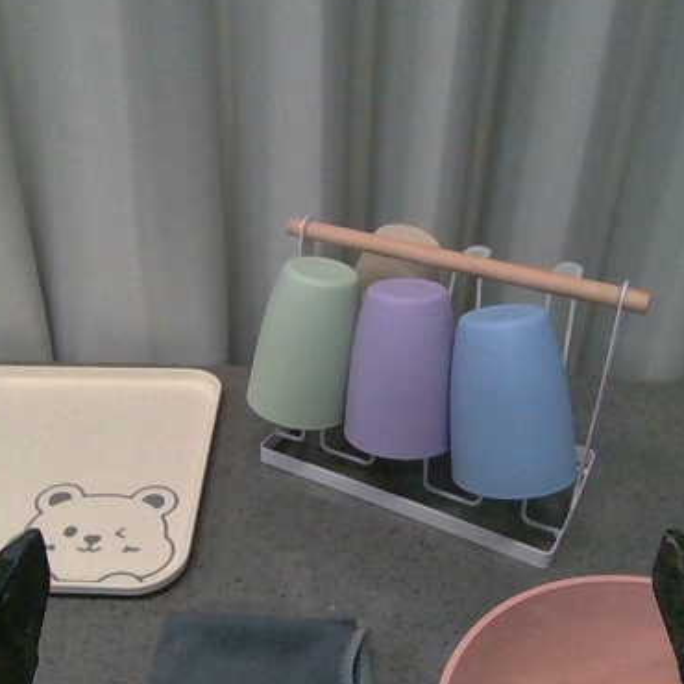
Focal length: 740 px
Measured from the fingertips, the pink bowl seen at (572, 681) is 0.306 m away.
Measured from the fingertips, the cup rack seen at (424, 513) is 0.443 m away.
